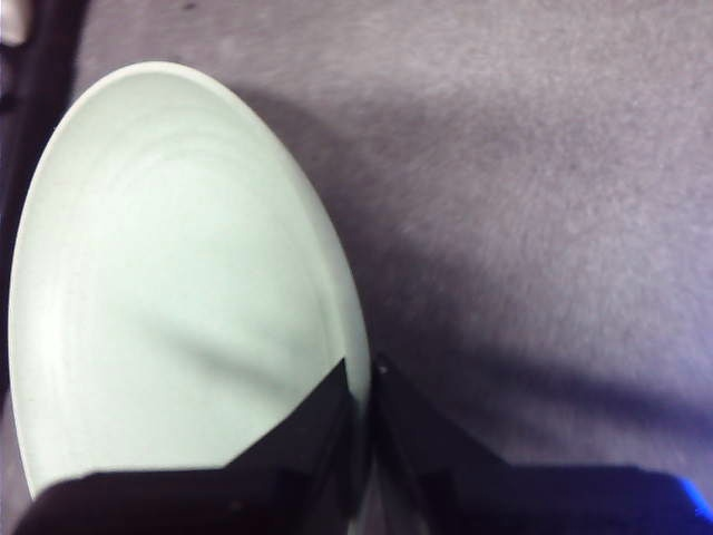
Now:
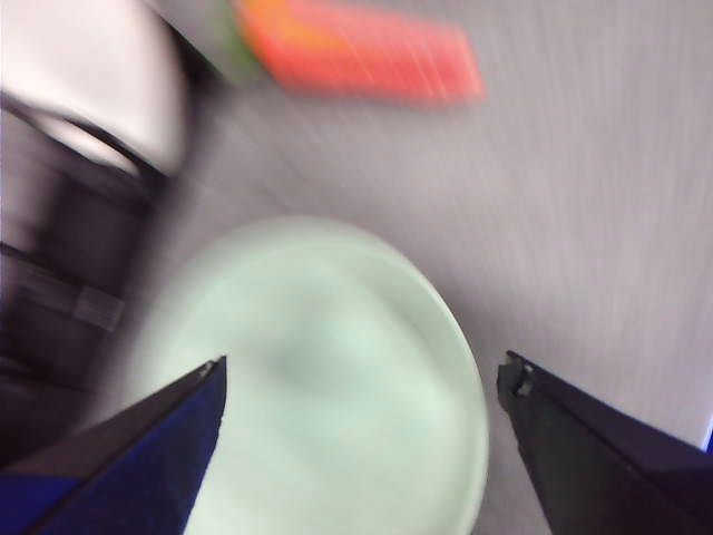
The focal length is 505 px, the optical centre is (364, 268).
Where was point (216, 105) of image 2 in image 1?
out of view
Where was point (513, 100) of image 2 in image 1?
out of view
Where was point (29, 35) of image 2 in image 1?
out of view
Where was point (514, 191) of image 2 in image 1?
out of view
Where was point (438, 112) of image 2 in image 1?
out of view
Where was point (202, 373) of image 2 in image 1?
on the gripper
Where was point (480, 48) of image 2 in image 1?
out of view
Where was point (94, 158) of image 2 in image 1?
out of view
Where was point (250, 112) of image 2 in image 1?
out of view
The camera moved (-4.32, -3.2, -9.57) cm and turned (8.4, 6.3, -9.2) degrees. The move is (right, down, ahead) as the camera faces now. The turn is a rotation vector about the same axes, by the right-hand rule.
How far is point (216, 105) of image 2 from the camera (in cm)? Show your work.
Match in image 1: out of view, so can't triangulate
Estimated depth: about 35.8 cm
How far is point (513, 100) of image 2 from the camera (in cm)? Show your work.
Match in image 1: out of view, so can't triangulate
Estimated depth: about 28.5 cm
